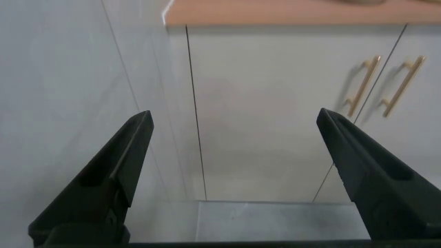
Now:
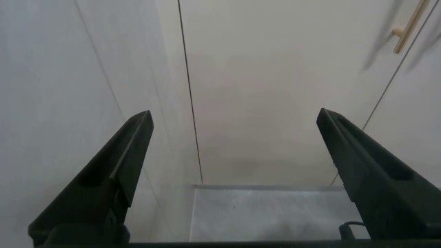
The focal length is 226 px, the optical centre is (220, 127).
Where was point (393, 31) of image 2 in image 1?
[347, 100]
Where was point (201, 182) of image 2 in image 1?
[205, 198]
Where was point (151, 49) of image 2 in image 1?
[174, 123]
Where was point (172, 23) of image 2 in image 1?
[187, 97]
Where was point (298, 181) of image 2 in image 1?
[286, 198]
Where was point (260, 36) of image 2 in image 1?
[250, 104]
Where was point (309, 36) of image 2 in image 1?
[286, 104]
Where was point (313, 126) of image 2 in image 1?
[294, 159]
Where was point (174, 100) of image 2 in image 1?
[186, 145]
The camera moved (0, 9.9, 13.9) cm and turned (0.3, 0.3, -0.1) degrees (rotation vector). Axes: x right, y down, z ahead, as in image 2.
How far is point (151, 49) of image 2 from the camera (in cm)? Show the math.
Same point in image 1: (174, 123)
Lens distortion: small
Without the rotation = (174, 123) rotated by (-0.3, -0.3, 0.1) degrees = (173, 124)
Parallax in y = 124 - 49 = 75 px
Pixels from centre = 124 - 127 = -3 px
Depth = (focal length * move down - pixels from centre * move ahead) / parallax = (226 * 9.9 - (-3) * 13.9) / 75 = (2237.4 - (-41.7)) / 75 = 2279.1 / 75 = 30.4 cm
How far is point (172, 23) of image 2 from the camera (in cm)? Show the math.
Same point in image 1: (187, 97)
Lens distortion: small
Without the rotation = (187, 97) rotated by (-0.3, -0.3, 0.1) degrees = (186, 98)
Parallax in y = 98 - 23 = 75 px
Pixels from centre = 98 - 127 = -29 px
Depth = (focal length * move down - pixels from centre * move ahead) / parallax = (226 * 9.9 - (-29) * 13.9) / 75 = (2237.4 - (-403.1)) / 75 = 2640.5 / 75 = 35.2 cm
